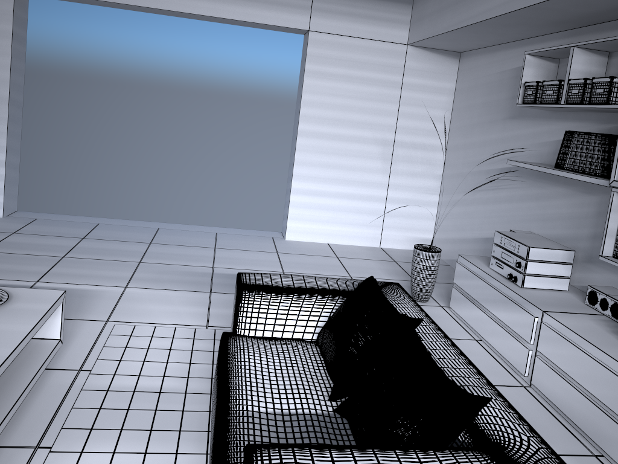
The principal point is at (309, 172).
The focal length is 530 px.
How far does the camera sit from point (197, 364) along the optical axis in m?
2.85

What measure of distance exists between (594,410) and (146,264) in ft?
10.8

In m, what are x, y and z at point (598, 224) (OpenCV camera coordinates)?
(1.86, 0.33, 3.42)

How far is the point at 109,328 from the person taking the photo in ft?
10.3

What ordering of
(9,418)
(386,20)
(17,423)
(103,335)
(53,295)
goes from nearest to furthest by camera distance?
1. (9,418)
2. (17,423)
3. (53,295)
4. (103,335)
5. (386,20)

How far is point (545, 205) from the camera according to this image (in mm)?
3987

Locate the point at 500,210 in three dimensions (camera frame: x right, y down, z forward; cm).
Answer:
(166, 33, 462)

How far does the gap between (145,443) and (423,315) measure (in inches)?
51.1

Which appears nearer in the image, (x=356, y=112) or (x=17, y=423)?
(x=17, y=423)

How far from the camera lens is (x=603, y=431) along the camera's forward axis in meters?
2.44

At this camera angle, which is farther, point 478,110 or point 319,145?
point 319,145

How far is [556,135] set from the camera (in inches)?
155

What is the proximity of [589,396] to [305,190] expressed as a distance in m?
3.54

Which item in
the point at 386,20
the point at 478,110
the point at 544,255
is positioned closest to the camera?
the point at 544,255

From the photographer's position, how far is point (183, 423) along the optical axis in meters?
2.32

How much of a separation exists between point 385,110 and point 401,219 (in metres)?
1.21

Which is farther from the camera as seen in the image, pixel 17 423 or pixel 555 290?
pixel 555 290

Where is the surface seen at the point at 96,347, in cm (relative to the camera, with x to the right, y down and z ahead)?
(-116, 95, 290)

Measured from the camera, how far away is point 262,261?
4.85 m

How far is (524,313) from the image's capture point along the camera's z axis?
3.14 m

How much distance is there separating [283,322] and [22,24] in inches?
174

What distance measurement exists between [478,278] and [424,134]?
2406mm

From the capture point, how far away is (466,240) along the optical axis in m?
5.20
